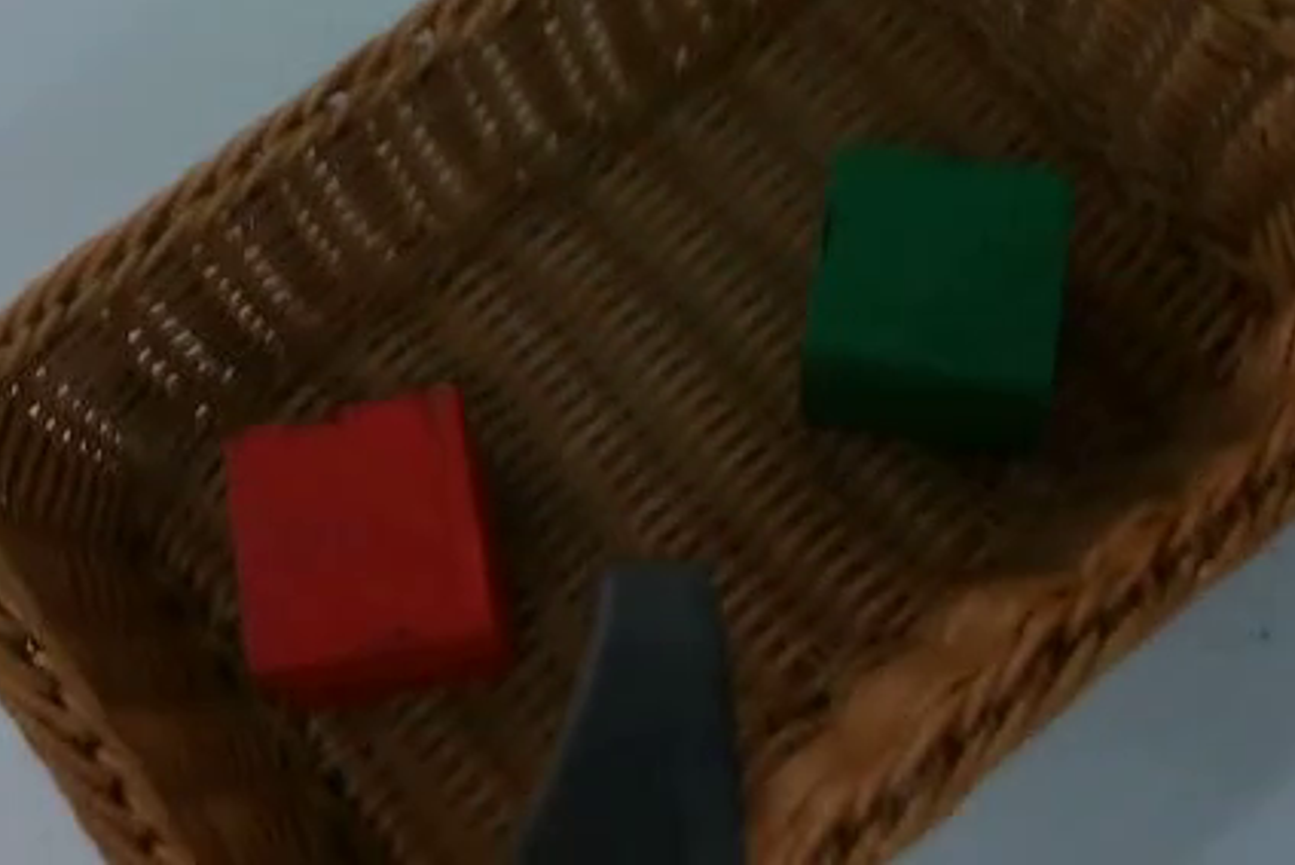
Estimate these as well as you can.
- For a two-finger grasp, how wide is the green cube seen at (933,294)?
[A] 26 millimeters
[B] 48 millimeters
- B
- How broad is the red cube seen at (361,539)?
[A] 7 millimeters
[B] 50 millimeters
[C] 26 millimeters
[D] 14 millimeters
- B
- Based on this photo, what's the distance between the green cube seen at (933,294) and the basket seen at (453,71)?
[A] 116 millimeters
[B] 171 millimeters
- A
- Let me know the depth of the green cube seen at (933,294).
[A] 371 millimeters
[B] 723 millimeters
- A
